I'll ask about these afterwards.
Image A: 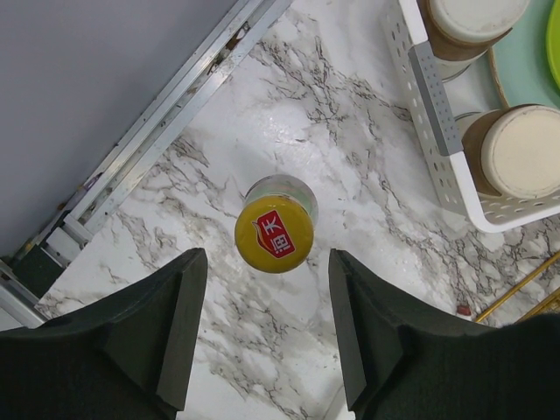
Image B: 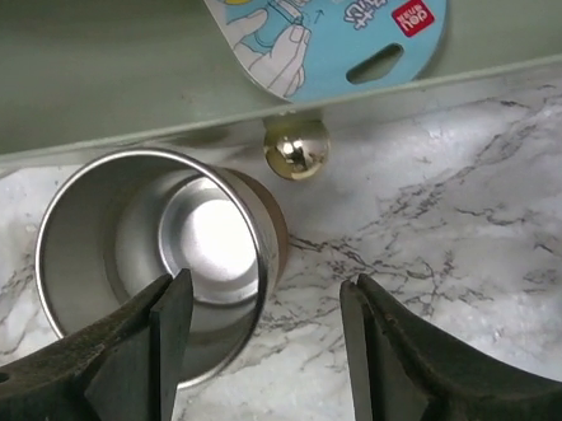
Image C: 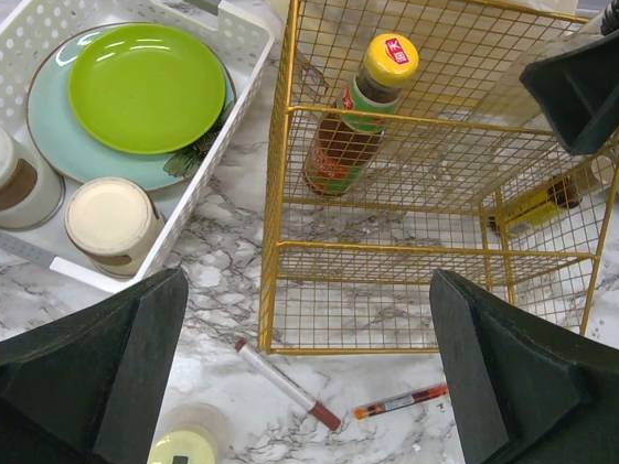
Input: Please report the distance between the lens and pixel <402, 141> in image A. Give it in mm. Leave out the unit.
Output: 322
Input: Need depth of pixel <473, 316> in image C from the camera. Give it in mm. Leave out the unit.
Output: 104
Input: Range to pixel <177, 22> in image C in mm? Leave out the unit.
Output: 465
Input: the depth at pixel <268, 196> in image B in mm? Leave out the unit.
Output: 223
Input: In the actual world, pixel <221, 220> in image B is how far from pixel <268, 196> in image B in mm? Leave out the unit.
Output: 29
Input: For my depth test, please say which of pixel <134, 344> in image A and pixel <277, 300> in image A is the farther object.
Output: pixel <277, 300> in image A
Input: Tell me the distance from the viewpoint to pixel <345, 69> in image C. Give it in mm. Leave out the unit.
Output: 351
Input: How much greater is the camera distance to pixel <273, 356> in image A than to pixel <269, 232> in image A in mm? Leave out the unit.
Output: 208
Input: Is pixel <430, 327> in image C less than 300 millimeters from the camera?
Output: Nope
